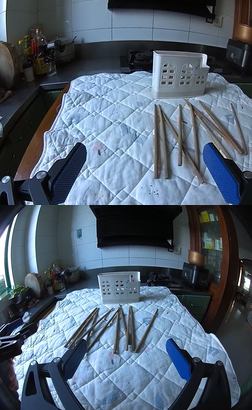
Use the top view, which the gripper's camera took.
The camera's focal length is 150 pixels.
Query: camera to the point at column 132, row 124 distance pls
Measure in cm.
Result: About 35.3 cm.
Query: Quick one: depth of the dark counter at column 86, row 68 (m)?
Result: Estimated at 0.855 m.
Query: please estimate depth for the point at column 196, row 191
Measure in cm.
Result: It's roughly 18.5 cm from the lens.
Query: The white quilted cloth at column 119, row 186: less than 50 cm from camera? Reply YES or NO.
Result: YES
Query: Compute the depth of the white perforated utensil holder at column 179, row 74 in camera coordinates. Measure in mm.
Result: The depth is 420 mm.
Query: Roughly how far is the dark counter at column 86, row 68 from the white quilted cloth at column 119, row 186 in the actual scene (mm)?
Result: They're about 766 mm apart.
